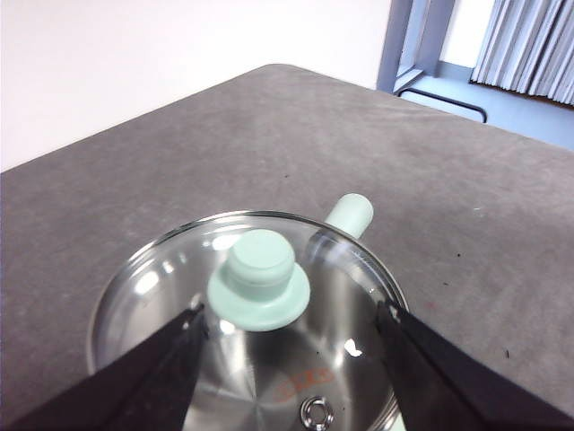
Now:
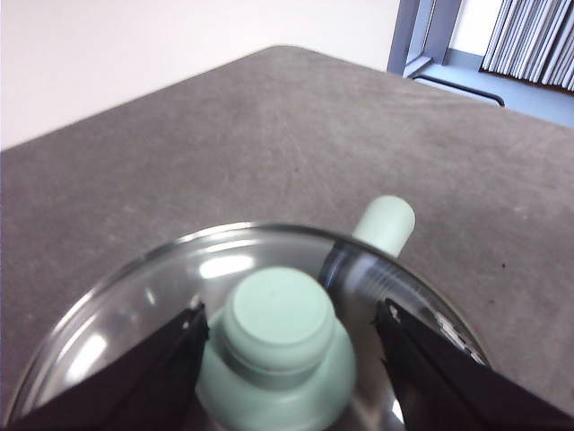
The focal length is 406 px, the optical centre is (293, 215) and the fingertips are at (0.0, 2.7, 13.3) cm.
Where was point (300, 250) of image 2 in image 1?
[282, 229]
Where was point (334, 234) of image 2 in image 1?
[308, 219]
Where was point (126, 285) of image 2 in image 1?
[164, 249]
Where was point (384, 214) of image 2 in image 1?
[348, 207]
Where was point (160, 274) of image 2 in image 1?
[187, 243]
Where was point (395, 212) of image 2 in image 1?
[357, 205]
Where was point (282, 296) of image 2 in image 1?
[263, 244]
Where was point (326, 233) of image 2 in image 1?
[302, 218]
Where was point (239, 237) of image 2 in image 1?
[238, 222]
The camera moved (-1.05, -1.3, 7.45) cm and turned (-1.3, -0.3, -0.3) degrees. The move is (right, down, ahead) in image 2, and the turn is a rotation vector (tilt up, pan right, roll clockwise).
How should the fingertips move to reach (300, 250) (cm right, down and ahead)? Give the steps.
In image 1: (282, 229)
Lens distortion: small
With the camera's turn undone = (282, 229) rotated by (1.3, 0.3, 0.3) degrees = (284, 220)
Shift in y = 220 - 250 = -30 px
Pixels from centre = 220 - 215 = 5 px
Depth = (focal length × move down - pixels from centre × move ahead) / shift = (406 × (-1.3) - 5 × 7.45) / (-30) = (-527.8 - 37.25) / (-30) = -565.05 / (-30) = 18.8 cm
Right of the camera = (x - centre x) × depth / focal length = (300 - 293) × 18.8 / 406 = 0.3 cm
Down from the camera = (y - centre y) × depth / focal length = (250 - 215) × 18.8 / 406 = 1.6 cm
Offset = (right, down, depth) - fingertips = (0.3, 1.6, 18.8) - (0.0, 2.7, 13.3) = (0.3, -1.1, 5.5) cm
Between the fingers? no
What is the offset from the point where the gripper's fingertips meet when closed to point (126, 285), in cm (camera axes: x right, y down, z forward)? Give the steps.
In image 1: (164, 249)
Lens distortion: small
With the camera's turn undone = (164, 249) rotated by (1.3, 0.3, 0.3) degrees = (166, 239)
Shift in y = 239 - 285 = -46 px
Pixels from centre = 239 - 215 = 24 px
Depth = (focal length × move down - pixels from centre × move ahead) / shift = (406 × (-1.3) - 24 × 7.45) / (-46) = (-527.8 - 178.8) / (-46) = -706.6 / (-46) = 15.4 cm
Right of the camera = (x - centre x) × depth / focal length = (126 - 293) × 15.4 / 406 = -6.3 cm
Down from the camera = (y - centre y) × depth / focal length = (285 - 215) × 15.4 / 406 = 2.7 cm
Offset = (right, down, depth) - fingertips = (-6.3, 2.7, 15.4) - (0.0, 2.7, 13.3) = (-6.3, 0.0, 2.1) cm
Between the fingers? no
